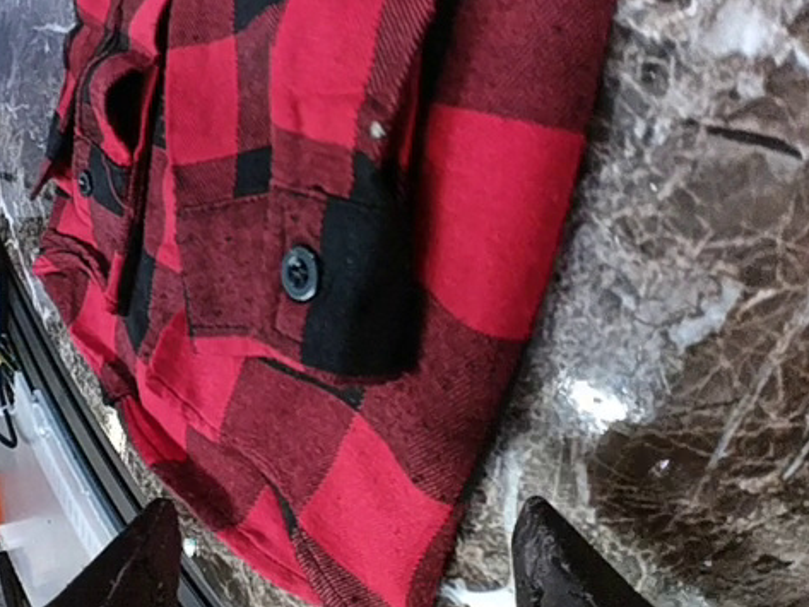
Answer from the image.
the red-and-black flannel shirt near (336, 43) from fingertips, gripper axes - left by 3 mm, then up by 72 mm, then forward by 59 mm
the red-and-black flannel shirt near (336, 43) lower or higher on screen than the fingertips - higher
